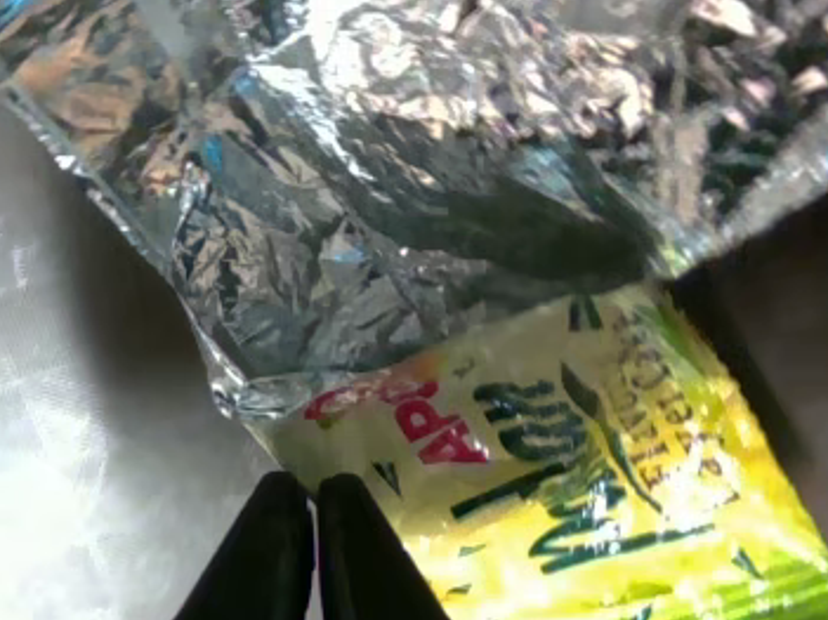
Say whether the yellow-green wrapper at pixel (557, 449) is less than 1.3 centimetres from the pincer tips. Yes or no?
no
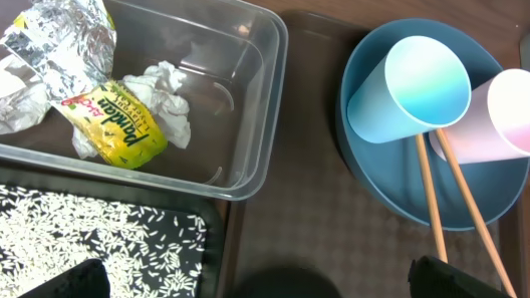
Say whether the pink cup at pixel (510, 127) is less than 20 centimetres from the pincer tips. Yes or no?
no
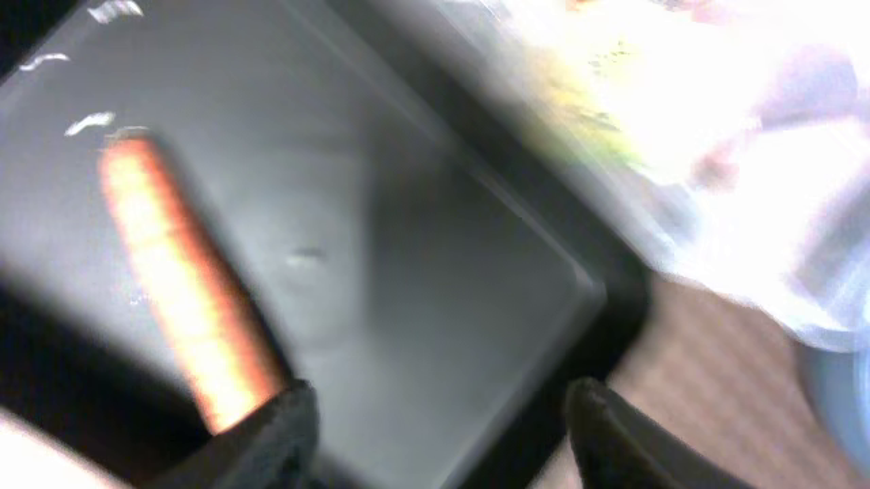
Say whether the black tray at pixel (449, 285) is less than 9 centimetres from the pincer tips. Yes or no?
no
